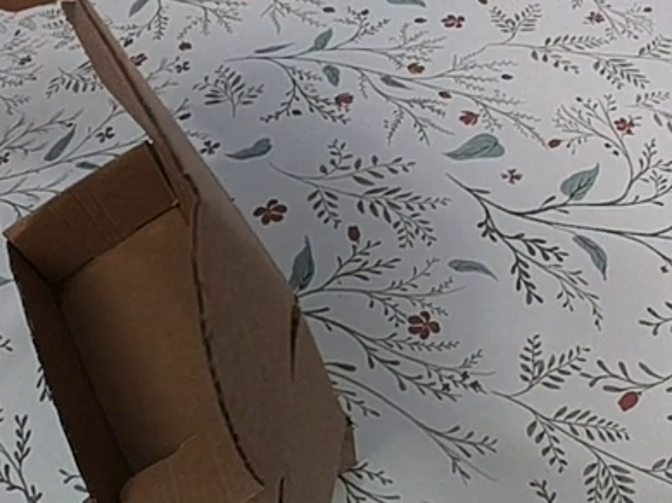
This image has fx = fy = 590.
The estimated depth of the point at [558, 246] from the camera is 11.2 inches.
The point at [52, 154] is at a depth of 14.7 inches.
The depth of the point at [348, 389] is 10.1 inches.
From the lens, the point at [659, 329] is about 9.9 inches away.
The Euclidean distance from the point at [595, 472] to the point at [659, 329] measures 3.1 inches.
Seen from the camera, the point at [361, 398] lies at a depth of 9.9 inches.
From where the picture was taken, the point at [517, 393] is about 9.7 inches away.
